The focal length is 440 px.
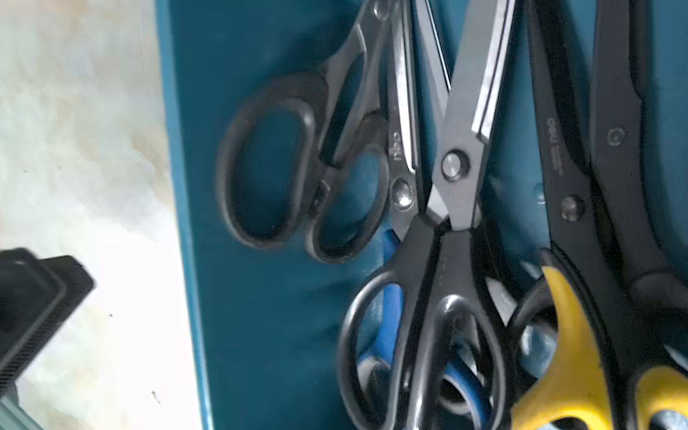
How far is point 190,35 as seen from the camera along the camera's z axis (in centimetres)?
12.8

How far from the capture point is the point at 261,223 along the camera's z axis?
5.62 inches

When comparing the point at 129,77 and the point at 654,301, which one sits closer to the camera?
the point at 654,301

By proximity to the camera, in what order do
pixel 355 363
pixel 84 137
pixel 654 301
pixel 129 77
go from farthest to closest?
pixel 84 137 > pixel 129 77 > pixel 355 363 > pixel 654 301

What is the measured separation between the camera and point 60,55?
0.312 metres

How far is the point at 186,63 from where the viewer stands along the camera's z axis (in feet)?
0.418

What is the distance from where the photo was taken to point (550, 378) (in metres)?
0.097

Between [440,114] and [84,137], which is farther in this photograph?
[84,137]

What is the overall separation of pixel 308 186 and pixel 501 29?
7.0 cm

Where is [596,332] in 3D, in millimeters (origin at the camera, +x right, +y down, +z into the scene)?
(64, 28, 98)

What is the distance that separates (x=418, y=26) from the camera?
0.142 meters

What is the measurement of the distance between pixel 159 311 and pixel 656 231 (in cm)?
26.7

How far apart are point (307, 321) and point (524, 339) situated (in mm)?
73

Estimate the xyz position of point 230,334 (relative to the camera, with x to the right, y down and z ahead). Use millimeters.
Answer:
(-31, 33, 140)

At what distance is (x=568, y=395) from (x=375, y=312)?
76 mm

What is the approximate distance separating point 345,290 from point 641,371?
0.103 m

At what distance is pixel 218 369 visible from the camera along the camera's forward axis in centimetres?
13.9

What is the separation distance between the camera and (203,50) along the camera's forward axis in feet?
0.426

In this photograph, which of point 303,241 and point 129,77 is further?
point 129,77

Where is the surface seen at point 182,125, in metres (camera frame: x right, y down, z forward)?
(-0.037, -0.020, 0.128)

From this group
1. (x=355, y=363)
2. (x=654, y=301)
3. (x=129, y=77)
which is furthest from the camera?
(x=129, y=77)

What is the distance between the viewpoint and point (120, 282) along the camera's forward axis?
31.2 cm

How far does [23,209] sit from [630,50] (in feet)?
1.301
